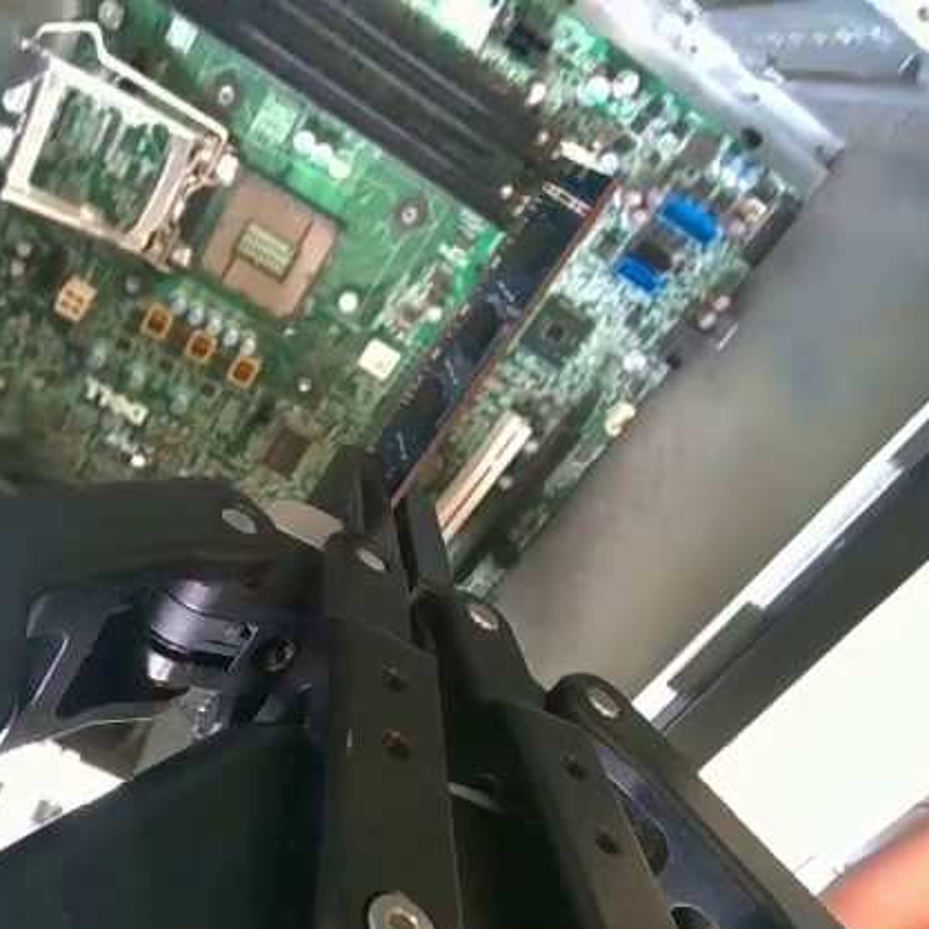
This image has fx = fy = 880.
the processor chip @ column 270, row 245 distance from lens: 0.321 m
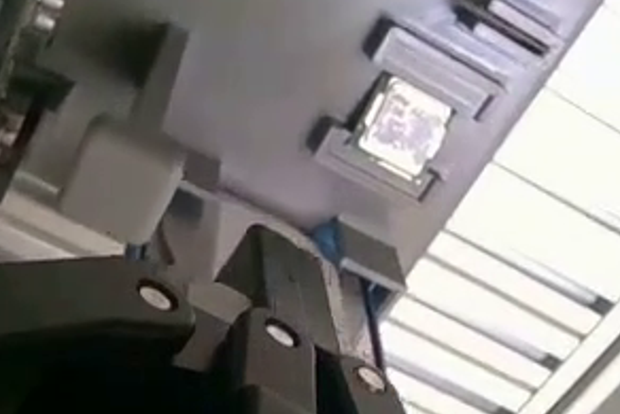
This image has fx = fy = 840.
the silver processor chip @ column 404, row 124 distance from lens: 0.355 m
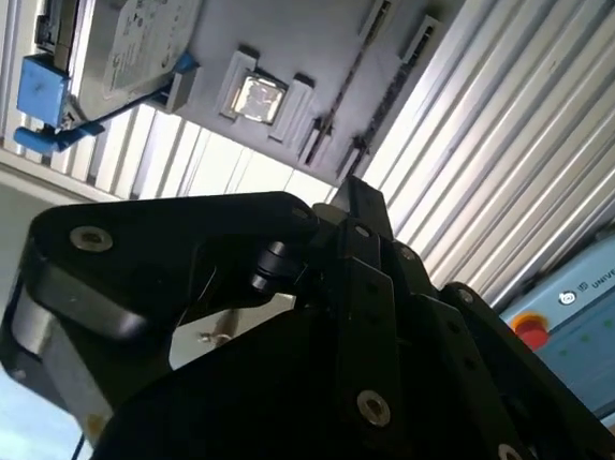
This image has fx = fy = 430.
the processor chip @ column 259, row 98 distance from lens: 0.334 m
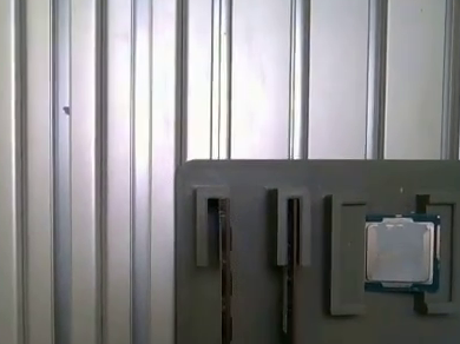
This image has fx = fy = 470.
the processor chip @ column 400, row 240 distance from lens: 0.220 m
